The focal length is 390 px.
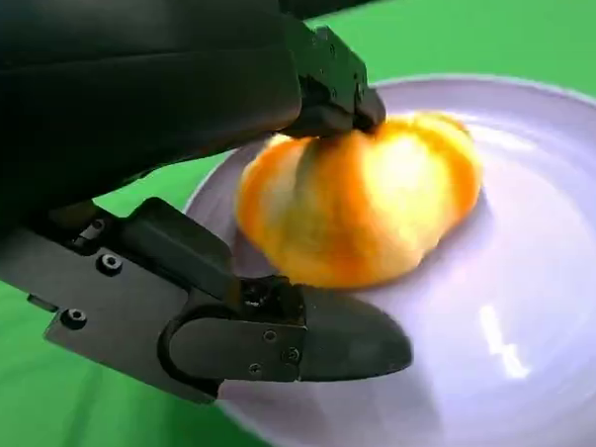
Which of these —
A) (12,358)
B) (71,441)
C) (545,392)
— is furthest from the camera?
(12,358)

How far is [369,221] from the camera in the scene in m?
0.133

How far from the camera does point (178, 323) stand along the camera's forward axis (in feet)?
0.268

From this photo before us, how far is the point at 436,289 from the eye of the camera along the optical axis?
144 mm

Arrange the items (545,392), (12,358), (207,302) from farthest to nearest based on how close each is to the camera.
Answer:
(12,358) > (545,392) > (207,302)

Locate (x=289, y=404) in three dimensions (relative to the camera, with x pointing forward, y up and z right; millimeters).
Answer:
(120, -57, -3)

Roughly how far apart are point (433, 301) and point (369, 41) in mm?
270

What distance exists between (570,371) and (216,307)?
10.6 centimetres

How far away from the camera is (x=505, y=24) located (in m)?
0.299

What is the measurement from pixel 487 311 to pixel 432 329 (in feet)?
0.067

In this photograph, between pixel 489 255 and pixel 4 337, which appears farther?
pixel 4 337

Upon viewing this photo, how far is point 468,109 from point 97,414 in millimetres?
221

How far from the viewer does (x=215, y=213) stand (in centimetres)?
19.1

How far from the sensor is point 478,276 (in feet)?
0.470

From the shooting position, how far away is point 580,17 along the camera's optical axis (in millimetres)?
278

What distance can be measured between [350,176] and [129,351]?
87 mm

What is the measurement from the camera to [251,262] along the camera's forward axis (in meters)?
0.175

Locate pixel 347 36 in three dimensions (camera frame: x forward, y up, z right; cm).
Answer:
(35.5, 17.2, 4.5)

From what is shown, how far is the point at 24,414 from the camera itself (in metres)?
0.150

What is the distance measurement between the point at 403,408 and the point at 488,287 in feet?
0.180

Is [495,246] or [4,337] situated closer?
[495,246]

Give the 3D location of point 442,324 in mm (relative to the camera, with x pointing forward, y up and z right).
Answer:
(133, -35, 50)

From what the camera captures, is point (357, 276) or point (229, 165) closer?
point (357, 276)
